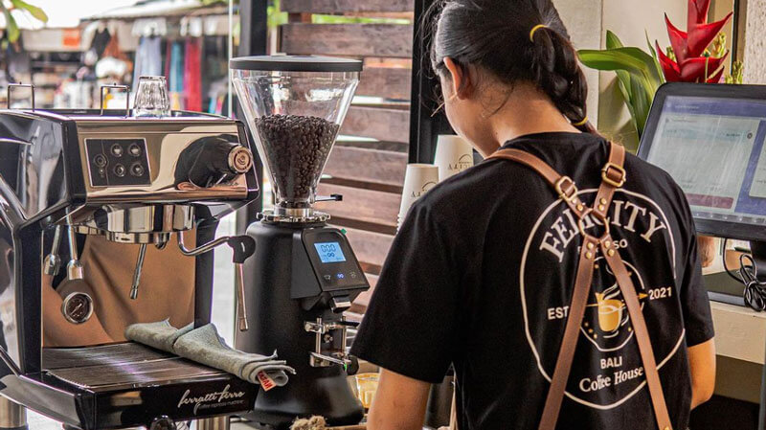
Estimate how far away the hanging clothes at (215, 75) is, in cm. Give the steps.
Edge pixels: (217, 36), (211, 112)
Actual size: about 29.9 cm
Size in the image = sqrt((217 - 211)^2 + (112 - 36)^2) = 76 px
Focal length: about 970 px
Depth = focal length * actual size / size in the image = 970 * 29.9 / 76 = 381.6 cm
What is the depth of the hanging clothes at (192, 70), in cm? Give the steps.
Edge pixels: (191, 39), (192, 110)
Actual size: about 28.2 cm
Size in the image = sqrt((192 - 191)^2 + (110 - 39)^2) = 71 px
Depth = focal length * actual size / size in the image = 970 * 28.2 / 71 = 385.3 cm
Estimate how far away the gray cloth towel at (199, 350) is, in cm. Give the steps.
Edge pixels: (132, 324), (289, 380)
Actual size: about 27.5 cm
Size in the image = sqrt((289 - 132)^2 + (380 - 324)^2) = 167 px
Depth = focal length * actual size / size in the image = 970 * 27.5 / 167 = 159.7 cm
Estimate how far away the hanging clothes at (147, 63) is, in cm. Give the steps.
Edge pixels: (140, 38), (136, 90)
Actual size: about 20.4 cm
Size in the image = sqrt((140 - 136)^2 + (90 - 38)^2) = 52 px
Depth = focal length * actual size / size in the image = 970 * 20.4 / 52 = 380.5 cm
